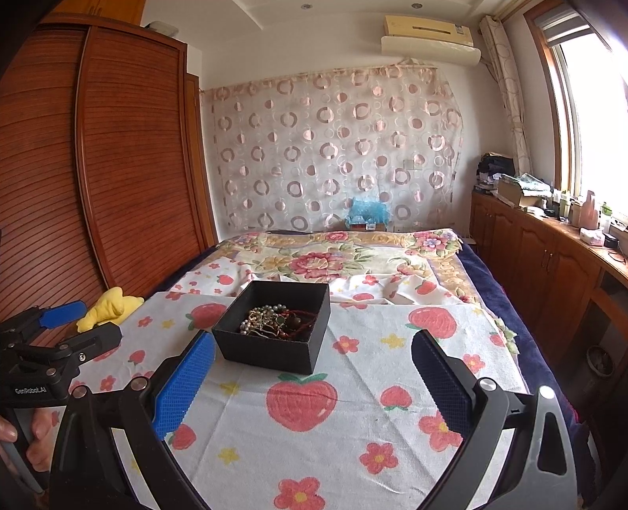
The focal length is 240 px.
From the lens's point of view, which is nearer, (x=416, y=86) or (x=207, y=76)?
(x=416, y=86)

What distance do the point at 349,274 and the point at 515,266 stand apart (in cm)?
117.8

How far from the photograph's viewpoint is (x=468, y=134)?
1626 millimetres

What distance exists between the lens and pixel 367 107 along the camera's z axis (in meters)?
1.736

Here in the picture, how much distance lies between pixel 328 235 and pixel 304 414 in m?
1.312

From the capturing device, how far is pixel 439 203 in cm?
190.0

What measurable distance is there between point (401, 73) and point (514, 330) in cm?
203.0

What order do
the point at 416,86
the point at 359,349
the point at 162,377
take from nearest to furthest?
1. the point at 162,377
2. the point at 359,349
3. the point at 416,86

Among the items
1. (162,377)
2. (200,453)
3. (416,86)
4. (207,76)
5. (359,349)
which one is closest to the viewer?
(162,377)

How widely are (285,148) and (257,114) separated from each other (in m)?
0.428

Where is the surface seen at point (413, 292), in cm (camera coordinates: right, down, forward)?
(33.9, 12.7, 77.7)

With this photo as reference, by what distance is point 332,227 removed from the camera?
2202 mm

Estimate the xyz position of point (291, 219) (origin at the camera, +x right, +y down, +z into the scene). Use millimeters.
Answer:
(-204, -329, 2238)

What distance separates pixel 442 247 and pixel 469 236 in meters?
1.069

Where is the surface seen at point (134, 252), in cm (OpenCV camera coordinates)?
(-79.9, -2.0, 86.9)

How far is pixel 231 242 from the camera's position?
1438mm

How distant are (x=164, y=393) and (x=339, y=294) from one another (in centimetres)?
85.7

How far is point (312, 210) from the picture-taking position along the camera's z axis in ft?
7.134

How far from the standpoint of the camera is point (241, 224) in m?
2.338

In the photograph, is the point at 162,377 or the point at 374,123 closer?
the point at 162,377

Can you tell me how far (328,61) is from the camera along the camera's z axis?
1633mm

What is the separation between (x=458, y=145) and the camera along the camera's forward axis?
1675 millimetres

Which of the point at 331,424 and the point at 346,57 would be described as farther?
the point at 346,57
